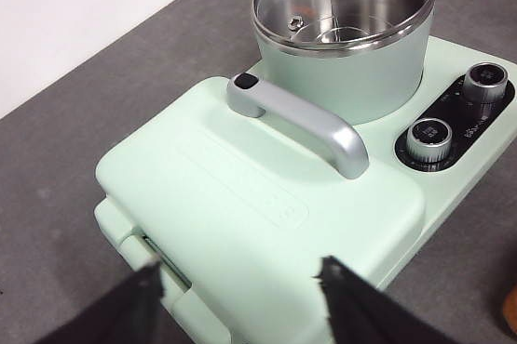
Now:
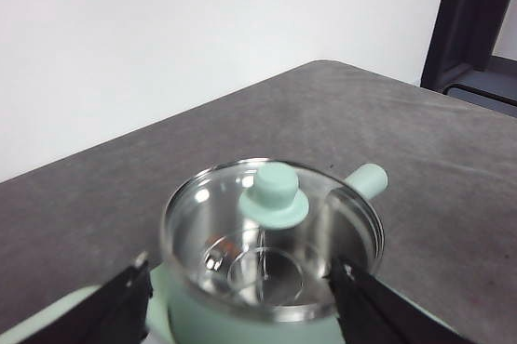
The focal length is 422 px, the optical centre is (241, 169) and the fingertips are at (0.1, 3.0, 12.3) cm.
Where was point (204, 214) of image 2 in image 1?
[288, 6]
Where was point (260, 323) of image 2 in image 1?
[340, 55]
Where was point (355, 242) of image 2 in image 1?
out of view
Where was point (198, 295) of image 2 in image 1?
[292, 49]
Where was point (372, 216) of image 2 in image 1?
out of view
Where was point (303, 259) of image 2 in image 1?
[371, 29]
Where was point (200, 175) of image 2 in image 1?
out of view
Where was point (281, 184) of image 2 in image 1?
out of view
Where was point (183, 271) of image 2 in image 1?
[277, 37]
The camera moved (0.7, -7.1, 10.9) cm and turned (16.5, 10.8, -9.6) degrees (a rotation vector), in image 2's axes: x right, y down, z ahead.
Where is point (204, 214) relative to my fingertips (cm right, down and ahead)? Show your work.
Match in image 1: (288, 6)
Lens distortion: small
Without the rotation = (288, 6) rotated by (-16.5, -10.8, 9.6) degrees = (222, 138)
Shift in y = 138 - 214 = -76 px
Pixels from centre = 138 - 169 = -31 px
Depth = (focal length · move down - pixels from centre · move ahead) / shift = (422 · (-7.1) - (-31) · 10.9) / (-76) = (-2996.2 - (-337.9)) / (-76) = -2658.3 / (-76) = 35.0 cm
Right of the camera = (x - centre x) · depth / focal length = (204 - 241) · 35.0 / 422 = -3.1 cm
Down from the camera = (y - centre y) · depth / focal length = (214 - 169) · 35.0 / 422 = 3.7 cm
From the fingertips = (right, down, depth) - fingertips = (-3.1, 3.7, 35.0) - (0.1, 3.0, 12.3) = (-3.2, 0.7, 22.7) cm
Between the fingers? no
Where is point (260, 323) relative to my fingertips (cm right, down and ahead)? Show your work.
Match in image 1: (340, 55)
Lens distortion: small
Without the rotation = (340, 55) rotated by (-16.5, -10.8, 9.6) degrees = (263, 191)
Shift in y = 191 - 323 = -132 px
Pixels from centre = 191 - 169 = 22 px
Depth = (focal length · move down - pixels from centre · move ahead) / shift = (422 · (-7.1) - 22 · 10.9) / (-132) = (-2996.2 - 239.8) / (-132) = -3236 / (-132) = 24.5 cm
Right of the camera = (x - centre x) · depth / focal length = (260 - 241) · 24.5 / 422 = 1.1 cm
Down from the camera = (y - centre y) · depth / focal length = (323 - 169) · 24.5 / 422 = 8.9 cm
From the fingertips = (right, down, depth) - fingertips = (1.1, 8.9, 24.5) - (0.1, 3.0, 12.3) = (1.0, 5.9, 12.2) cm
Between the fingers? no
